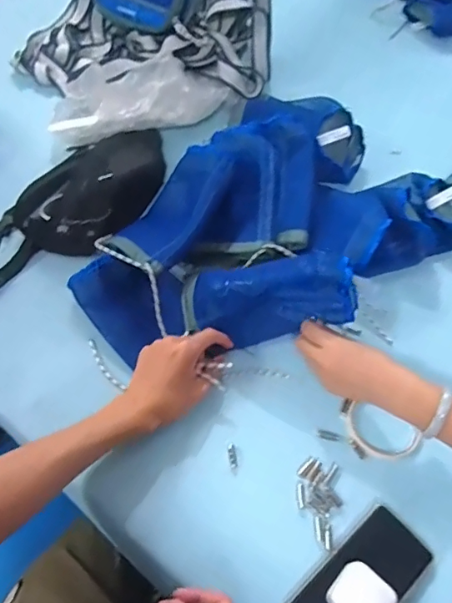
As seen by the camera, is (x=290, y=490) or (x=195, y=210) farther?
(x=195, y=210)

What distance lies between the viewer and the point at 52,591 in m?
0.567

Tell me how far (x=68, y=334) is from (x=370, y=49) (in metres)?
0.831

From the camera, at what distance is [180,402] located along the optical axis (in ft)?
1.841

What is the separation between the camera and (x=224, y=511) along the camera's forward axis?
54.2 cm

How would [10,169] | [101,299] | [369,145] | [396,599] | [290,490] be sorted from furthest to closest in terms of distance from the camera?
[369,145] > [10,169] > [101,299] > [290,490] > [396,599]

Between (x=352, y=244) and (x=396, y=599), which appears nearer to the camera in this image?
(x=396, y=599)

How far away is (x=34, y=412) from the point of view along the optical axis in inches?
23.24

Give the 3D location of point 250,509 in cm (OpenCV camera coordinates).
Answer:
(2.7, 23.6, 54.8)

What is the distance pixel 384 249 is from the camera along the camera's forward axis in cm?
71.8

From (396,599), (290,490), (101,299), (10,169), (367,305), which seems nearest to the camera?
(396,599)

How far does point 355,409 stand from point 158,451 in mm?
250

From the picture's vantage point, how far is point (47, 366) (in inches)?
24.20

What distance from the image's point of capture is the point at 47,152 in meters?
0.798

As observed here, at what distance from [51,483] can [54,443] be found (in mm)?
37

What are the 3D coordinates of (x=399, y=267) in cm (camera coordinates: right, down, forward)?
(24.5, -4.6, 72.7)

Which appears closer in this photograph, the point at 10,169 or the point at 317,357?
the point at 317,357

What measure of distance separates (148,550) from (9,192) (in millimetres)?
560

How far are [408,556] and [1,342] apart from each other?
0.553 m

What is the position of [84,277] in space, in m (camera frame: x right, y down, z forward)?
(-0.184, -0.030, 0.621)

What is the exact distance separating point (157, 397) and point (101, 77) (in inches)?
20.83

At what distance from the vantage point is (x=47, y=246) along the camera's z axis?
2.256 feet

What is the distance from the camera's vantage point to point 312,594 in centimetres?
50.1
